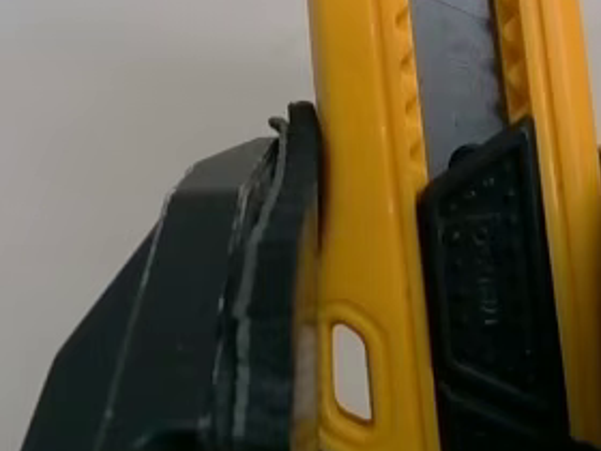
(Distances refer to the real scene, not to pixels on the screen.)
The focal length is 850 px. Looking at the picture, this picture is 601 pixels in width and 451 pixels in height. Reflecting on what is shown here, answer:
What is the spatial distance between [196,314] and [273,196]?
1.6cm

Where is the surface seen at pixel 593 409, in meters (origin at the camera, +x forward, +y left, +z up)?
(0.076, -0.028, -0.017)

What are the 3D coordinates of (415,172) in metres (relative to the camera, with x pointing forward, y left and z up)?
(0.086, -0.012, 0.005)

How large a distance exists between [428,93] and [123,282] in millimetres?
39

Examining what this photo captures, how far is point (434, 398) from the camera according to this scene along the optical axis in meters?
0.081

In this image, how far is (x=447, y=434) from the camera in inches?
3.18

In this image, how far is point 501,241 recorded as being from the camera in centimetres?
8.1

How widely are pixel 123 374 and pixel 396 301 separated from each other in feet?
0.099

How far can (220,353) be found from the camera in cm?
6.2

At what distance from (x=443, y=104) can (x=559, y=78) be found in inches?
0.48

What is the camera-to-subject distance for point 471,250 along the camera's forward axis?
0.268 feet

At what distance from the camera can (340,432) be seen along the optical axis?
0.083m

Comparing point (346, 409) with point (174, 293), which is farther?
point (346, 409)

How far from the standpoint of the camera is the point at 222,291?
6.5cm

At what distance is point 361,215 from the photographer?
0.085 meters

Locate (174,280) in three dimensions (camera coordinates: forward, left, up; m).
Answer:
(0.067, 0.010, -0.004)

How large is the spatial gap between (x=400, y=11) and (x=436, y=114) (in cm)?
1.2

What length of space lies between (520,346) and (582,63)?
1.19 inches

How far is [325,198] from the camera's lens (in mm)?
86
